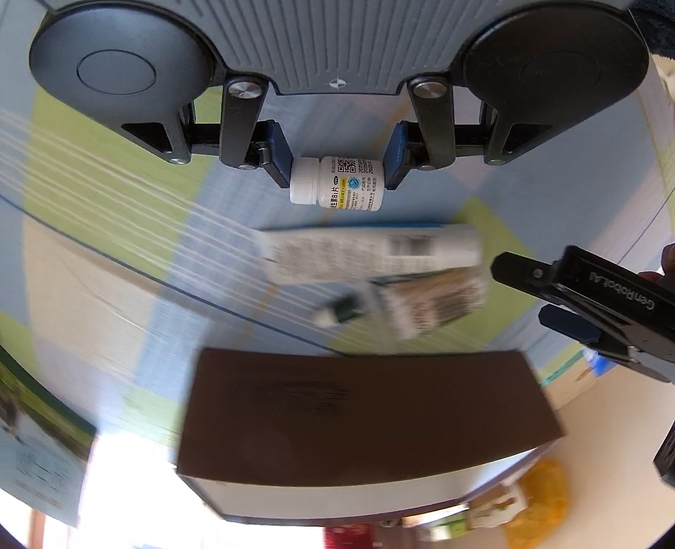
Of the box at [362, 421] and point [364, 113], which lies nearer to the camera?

Point [364, 113] is nearer.

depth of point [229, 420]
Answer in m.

0.200 meters, roughly.

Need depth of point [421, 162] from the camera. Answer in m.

I'd estimate 0.099 meters.

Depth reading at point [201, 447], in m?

The depth is 0.177 meters.

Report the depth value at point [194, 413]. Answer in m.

Around 0.198 meters.

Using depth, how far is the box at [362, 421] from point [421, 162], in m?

My estimate is 0.199 meters.

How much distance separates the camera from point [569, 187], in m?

It's 0.192 meters away.

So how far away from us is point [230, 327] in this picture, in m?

Somewhere near 0.243 meters.

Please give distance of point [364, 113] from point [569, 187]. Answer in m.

0.170 meters

